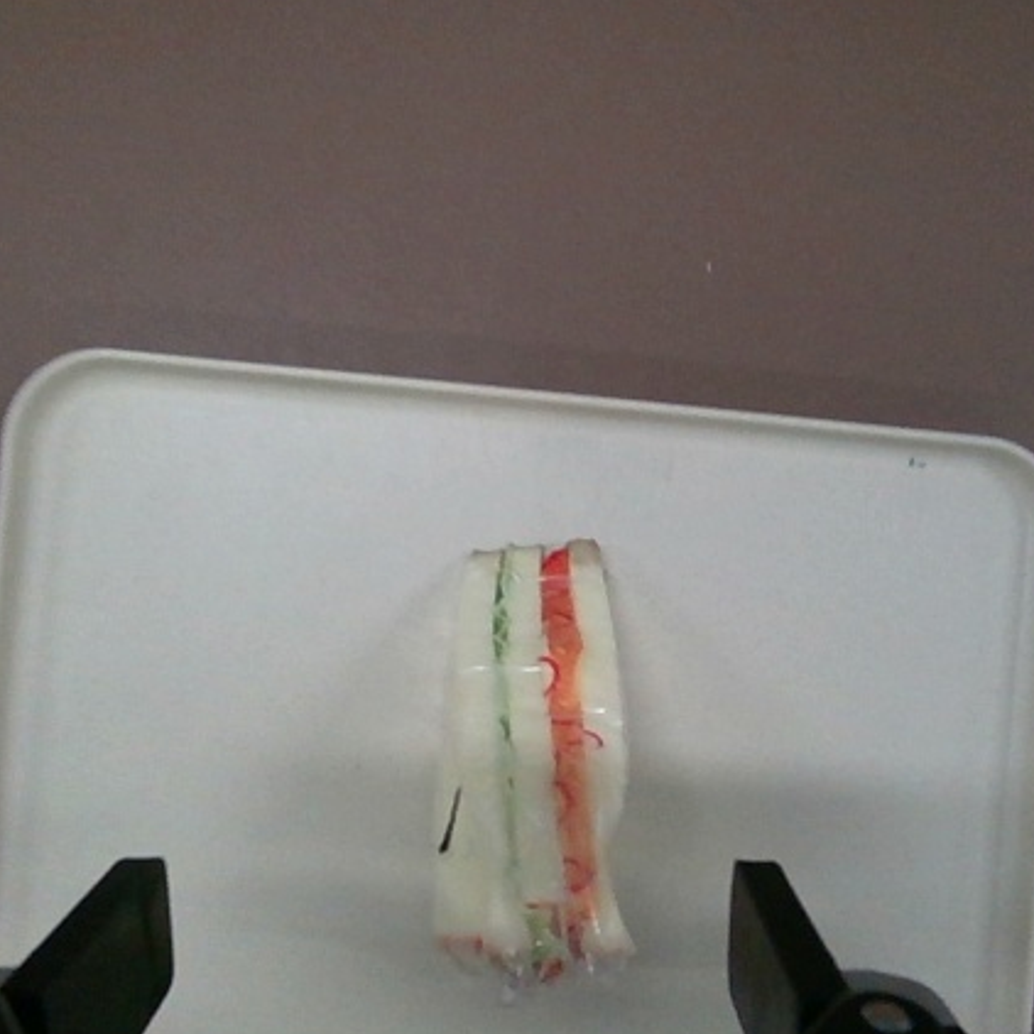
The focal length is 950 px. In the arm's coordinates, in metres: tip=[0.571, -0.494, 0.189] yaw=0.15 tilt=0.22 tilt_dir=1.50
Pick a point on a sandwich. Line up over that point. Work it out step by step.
Sandwich: at (535, 753)
Spot straight below the gripper: (466, 770)
Offset right in the image ≈ 0.019 m
Offset up in the image ≈ 0.005 m
Image right, in the arm's axes = (cos(yaw), sin(yaw)) = (cos(0.15), sin(0.15)) = (0.989, 0.149)
Image up, in the arm's axes = (-sin(yaw), cos(yaw)) = (-0.149, 0.989)
Move = offset right × image right + offset up × image up = 0.019 × (0.989, 0.149) + 0.005 × (-0.149, 0.989) = (0.018, 0.008) m
Target = tip + move = (0.571, -0.494) + (0.018, 0.008) = (0.589, -0.486) m
Distance to move = √(0.018² + 0.008²) = 0.01970 m
Lined up to begin with (within 0.02 m)? 0.01970 < 0.02, so yes
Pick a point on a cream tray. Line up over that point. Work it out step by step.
Cream tray: at (204, 606)
Spot straight below the gripper: (466, 770)
Offset right in the image ≈ -0.094 m
Offset up in the image ≈ 0.049 m
Image right, in the arm's axes = (cos(yaw), sin(yaw)) = (cos(0.15), sin(0.15)) = (0.989, 0.149)
Image up, in the arm's axes = (-sin(yaw), cos(yaw)) = (-0.149, 0.989)
Move = offset right × image right + offset up × image up = -0.094 × (0.989, 0.149) + 0.049 × (-0.149, 0.989) = (-0.100, 0.034) m
Target = tip + move = (0.571, -0.494) + (-0.100, 0.034) = (0.471, -0.460) m
Distance to move = √((-0.100)² + 0.034²) = 0.106 m
Lined up to begin with (within 0.02 m)? 0.106 ≥ 0.02, so no
